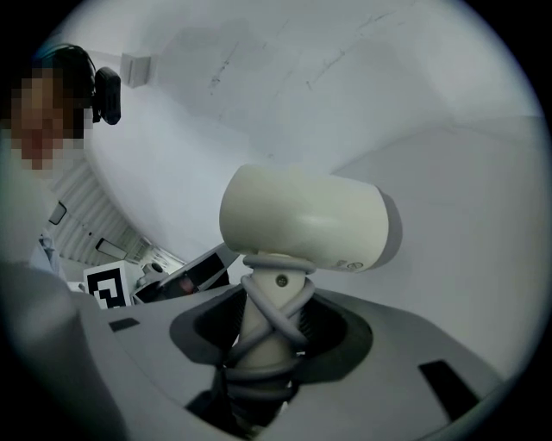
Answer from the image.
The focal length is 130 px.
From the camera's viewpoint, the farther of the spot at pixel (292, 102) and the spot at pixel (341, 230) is the spot at pixel (292, 102).
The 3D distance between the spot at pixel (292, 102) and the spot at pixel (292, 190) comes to 22 centimetres.
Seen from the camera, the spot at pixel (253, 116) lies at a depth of 22 centimetres.
